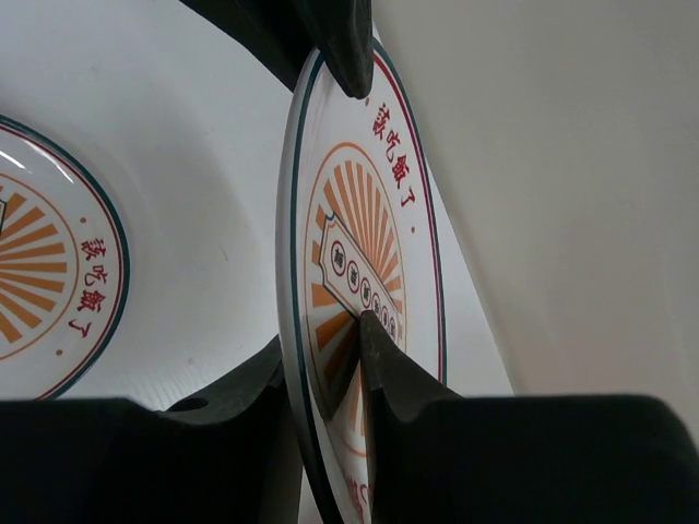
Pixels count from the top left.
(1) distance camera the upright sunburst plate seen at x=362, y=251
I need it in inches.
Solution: around 6 in
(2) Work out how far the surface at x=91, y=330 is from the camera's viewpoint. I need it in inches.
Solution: around 10 in
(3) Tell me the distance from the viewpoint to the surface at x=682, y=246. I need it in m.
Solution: around 0.37 m
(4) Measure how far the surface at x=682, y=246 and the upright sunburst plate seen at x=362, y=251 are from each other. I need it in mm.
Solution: around 354 mm
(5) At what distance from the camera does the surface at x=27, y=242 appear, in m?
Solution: around 0.25 m
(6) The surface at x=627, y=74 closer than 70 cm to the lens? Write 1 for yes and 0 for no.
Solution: 1
